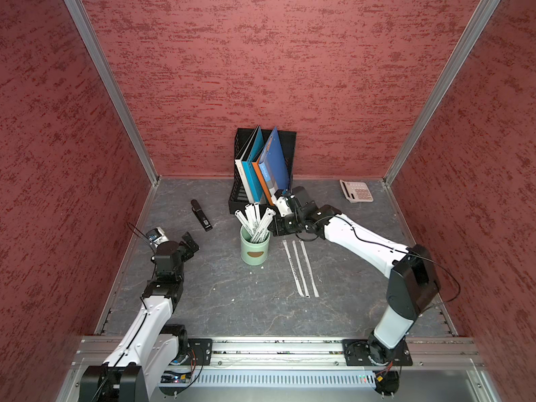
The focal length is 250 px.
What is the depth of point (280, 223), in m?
0.764
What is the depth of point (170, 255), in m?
0.631
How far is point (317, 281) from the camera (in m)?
0.901
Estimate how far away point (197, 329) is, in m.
0.800
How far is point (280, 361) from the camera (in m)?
0.744
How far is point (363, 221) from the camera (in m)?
1.064
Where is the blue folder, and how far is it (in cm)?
(275, 169), 101.8 cm
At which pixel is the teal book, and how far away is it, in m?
(248, 167), 0.879 m
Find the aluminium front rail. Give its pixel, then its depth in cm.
(252, 354), 76.6 cm
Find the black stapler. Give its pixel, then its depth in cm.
(196, 209), 106.5 cm
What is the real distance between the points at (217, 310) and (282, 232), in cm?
35.8
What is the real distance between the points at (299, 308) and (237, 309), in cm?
21.5
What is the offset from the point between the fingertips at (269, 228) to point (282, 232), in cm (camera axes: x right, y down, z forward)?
4.0, 0.3, -9.5
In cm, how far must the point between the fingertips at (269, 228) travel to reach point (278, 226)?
10.8
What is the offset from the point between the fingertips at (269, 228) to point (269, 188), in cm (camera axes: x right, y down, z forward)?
0.5, -14.4, 8.2
